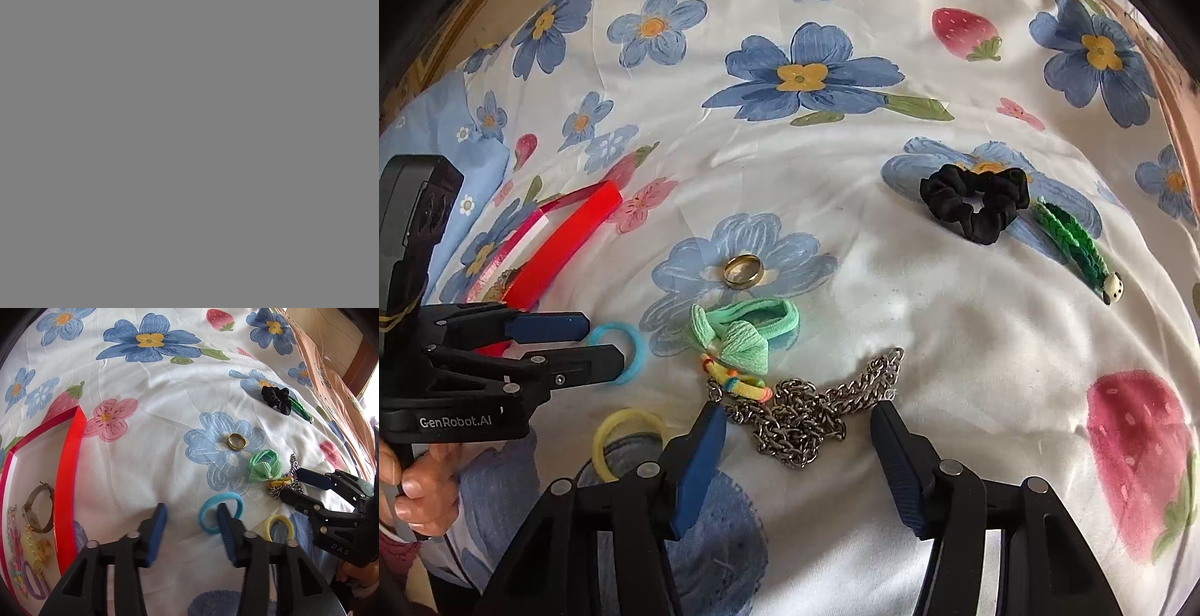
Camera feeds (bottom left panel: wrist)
The point at (103,405) lies at roughly 163 mm from the camera.
Relative to the camera, the floral bedsheet @ (165,407) sits at a depth of 169 mm.
Measured from the camera, the point at (157,544) is 81 mm away.
The estimated depth of the point at (274,409) from the camera is 200 mm.
The point at (182,503) is at a depth of 122 mm.
Between the point at (156,579) and the point at (158,445), the one more in the foreground is the point at (156,579).
distance from the point at (156,579) to the floral bedsheet @ (165,407) is roughly 181 mm
The point at (126,515) lies at roughly 111 mm from the camera.
